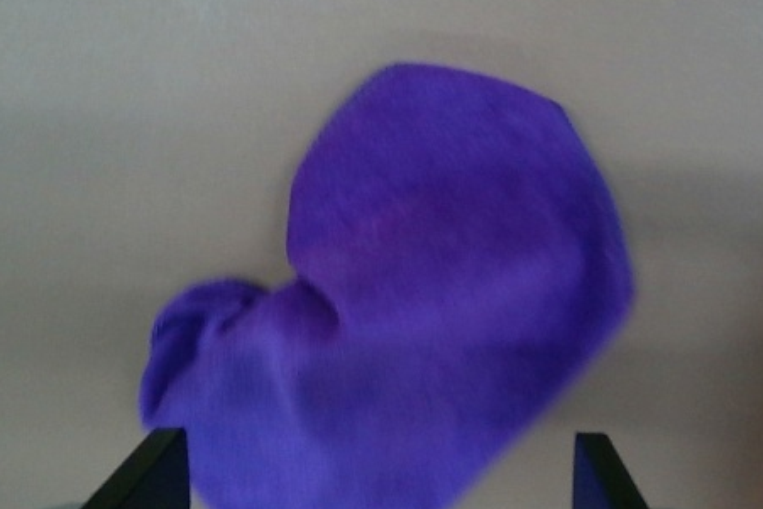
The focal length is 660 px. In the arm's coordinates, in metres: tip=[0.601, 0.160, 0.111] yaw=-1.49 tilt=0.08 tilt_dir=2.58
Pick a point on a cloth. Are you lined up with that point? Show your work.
Cloth: at (345, 399)
Spot straight below the gripper: (408, 336)
Error right in the image ≈ -0.023 m
Error up in the image ≈ -0.026 m
Image right, in the arm's axes = (cos(yaw), sin(yaw)) = (cos(-1.49), sin(-1.49)) = (0.081, -0.997)
Image up, in the arm's axes = (-sin(yaw), cos(yaw)) = (0.997, 0.081)
Move = error right × image right + error up × image up = -0.023 × (0.081, -0.997) + (-0.026) × (0.997, 0.081) = (-0.028, 0.021) m
Target = tip + move = (0.601, 0.160) + (-0.028, 0.021) = (0.573, 0.181) m
Distance to move = √((-0.028)² + 0.021²) = 0.035 m
Lined up (within 0.02 m)? 0.035 ≥ 0.02, so no
